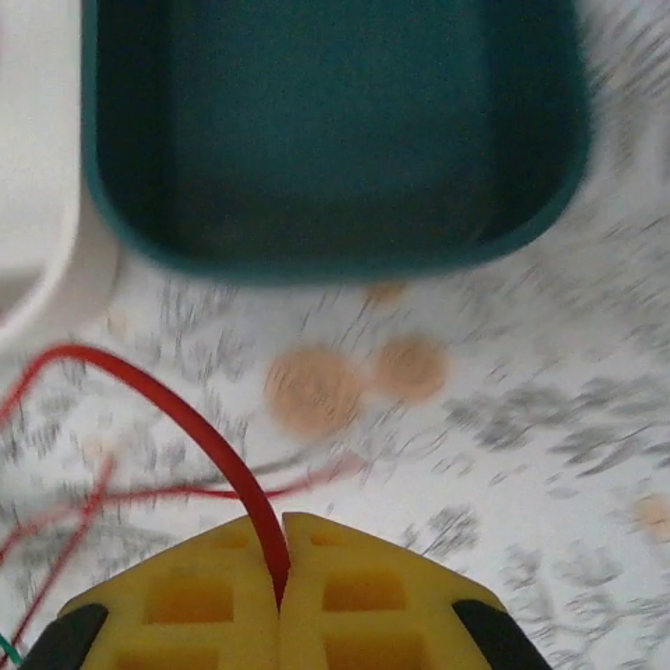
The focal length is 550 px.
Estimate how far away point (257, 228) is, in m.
0.235
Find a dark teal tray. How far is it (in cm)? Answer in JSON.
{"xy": [272, 140], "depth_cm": 24.1}
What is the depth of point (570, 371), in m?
0.214
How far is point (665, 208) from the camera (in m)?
0.220
